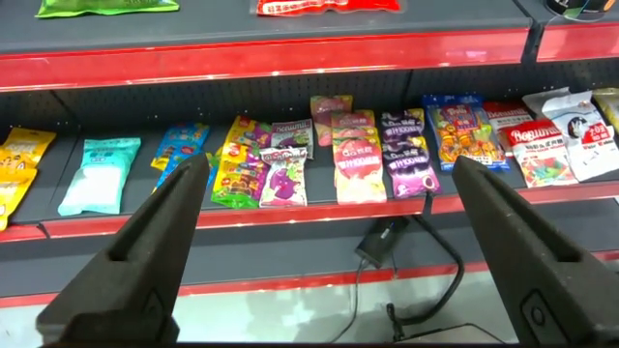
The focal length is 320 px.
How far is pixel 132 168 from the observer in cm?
77.6

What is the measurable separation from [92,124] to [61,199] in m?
0.228

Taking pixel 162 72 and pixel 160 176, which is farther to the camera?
pixel 160 176

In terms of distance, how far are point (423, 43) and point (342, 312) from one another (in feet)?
2.958

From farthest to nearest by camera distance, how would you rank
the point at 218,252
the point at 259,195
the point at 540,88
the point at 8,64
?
the point at 218,252 → the point at 540,88 → the point at 259,195 → the point at 8,64

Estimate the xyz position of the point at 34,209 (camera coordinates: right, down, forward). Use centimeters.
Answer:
(-64.9, 6.0, 73.6)

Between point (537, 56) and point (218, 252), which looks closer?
point (537, 56)

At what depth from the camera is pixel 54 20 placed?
0.389 meters

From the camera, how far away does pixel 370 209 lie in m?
0.724

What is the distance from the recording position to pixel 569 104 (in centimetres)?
80.0

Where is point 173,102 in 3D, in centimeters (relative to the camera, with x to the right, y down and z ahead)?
(-35.7, -21.1, 82.2)

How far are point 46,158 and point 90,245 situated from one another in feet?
1.328

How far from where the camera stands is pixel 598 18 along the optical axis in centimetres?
37.1

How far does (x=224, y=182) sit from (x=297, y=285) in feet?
1.633

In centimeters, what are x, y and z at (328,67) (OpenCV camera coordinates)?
(2.2, -13.9, 37.7)

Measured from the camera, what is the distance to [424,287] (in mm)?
1088

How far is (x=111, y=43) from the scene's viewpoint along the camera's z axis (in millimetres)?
354

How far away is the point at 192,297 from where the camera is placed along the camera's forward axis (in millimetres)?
1073

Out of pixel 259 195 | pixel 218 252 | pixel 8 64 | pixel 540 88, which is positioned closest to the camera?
pixel 8 64

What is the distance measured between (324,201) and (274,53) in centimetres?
40.7

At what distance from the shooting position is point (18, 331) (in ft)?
3.323

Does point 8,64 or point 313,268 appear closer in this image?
point 8,64
